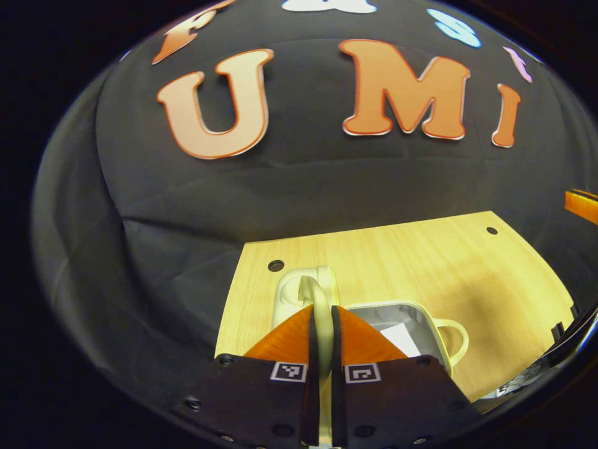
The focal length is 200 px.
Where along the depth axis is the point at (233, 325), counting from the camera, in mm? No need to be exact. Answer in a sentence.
From the viewpoint of this photo, the point at (233, 325) is 489 millimeters away.

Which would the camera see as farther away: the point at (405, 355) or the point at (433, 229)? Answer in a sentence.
Checking the point at (405, 355) against the point at (433, 229), the farther from the camera turns out to be the point at (433, 229).

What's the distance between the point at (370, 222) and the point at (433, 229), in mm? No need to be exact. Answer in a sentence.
The Euclidean distance from the point at (370, 222) to the point at (433, 229) measures 284 millimeters.

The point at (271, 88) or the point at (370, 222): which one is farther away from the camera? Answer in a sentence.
Between the point at (370, 222) and the point at (271, 88), the one that lies farther from the camera is the point at (370, 222).

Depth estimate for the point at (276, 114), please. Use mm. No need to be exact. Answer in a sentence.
Measured from the camera, the point at (276, 114) is 401 millimeters away.

